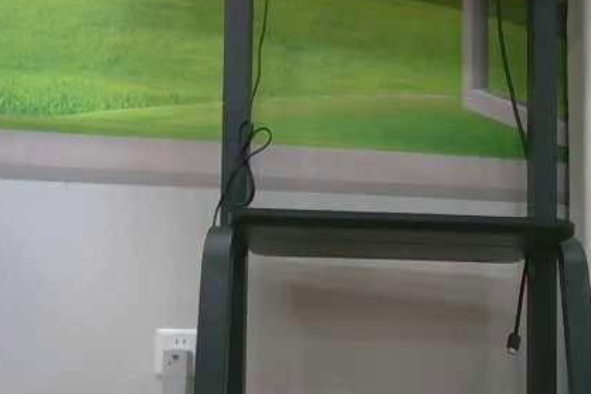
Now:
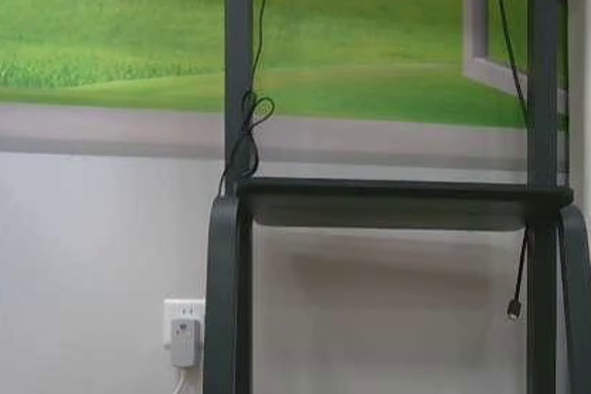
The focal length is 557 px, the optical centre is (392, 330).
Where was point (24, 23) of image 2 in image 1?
[24, 52]
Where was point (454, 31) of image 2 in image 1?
[453, 63]
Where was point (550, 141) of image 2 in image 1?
[550, 174]
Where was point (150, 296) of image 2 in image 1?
[142, 327]
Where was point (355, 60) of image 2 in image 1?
[354, 91]
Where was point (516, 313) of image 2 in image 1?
[515, 347]
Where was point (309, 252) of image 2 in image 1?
[306, 282]
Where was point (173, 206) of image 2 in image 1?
[168, 234]
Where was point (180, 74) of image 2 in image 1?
[179, 103]
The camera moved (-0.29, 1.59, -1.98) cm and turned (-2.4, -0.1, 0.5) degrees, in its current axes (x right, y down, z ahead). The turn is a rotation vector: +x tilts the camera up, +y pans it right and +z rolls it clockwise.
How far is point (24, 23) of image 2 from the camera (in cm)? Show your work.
Same point in image 1: (24, 52)
Lens distortion: small
Corrected for the turn = (24, 52) rotated by (2.4, 0.1, -0.5) degrees = (15, 26)
Disparity in x = 15 - 24 = -9 px, too small to triangulate
Depth ≈ 96.1 cm
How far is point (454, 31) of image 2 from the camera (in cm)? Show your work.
Same point in image 1: (453, 63)
Lens distortion: small
Corrected for the turn = (453, 63) rotated by (2.4, 0.1, -0.5) degrees = (453, 33)
Disparity in y = 33 - 31 = 2 px, too small to triangulate
Depth ≈ 107.8 cm
